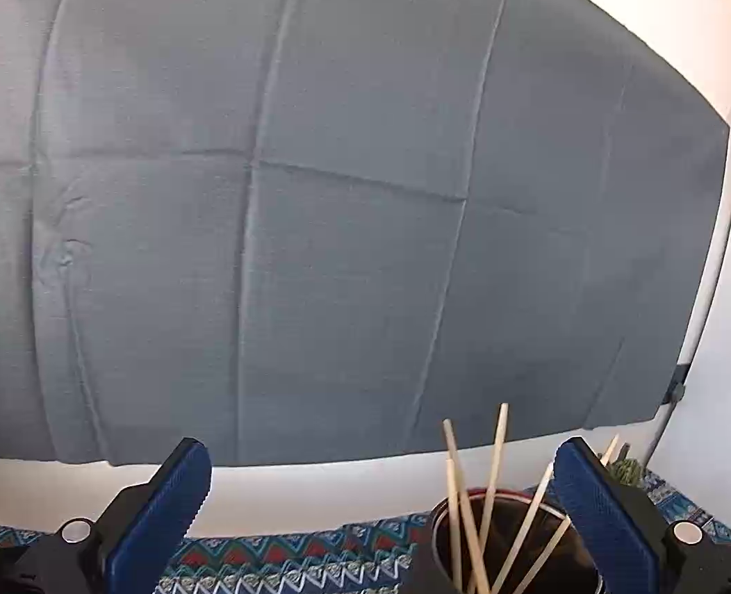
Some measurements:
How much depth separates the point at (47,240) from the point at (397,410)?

17.3 cm.

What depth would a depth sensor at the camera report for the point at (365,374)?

43.2 cm.

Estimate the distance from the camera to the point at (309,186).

35.5 cm.

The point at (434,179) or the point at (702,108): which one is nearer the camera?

The point at (434,179).

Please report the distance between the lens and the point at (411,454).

49.4 cm.

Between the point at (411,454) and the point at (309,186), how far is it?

33.4 cm.

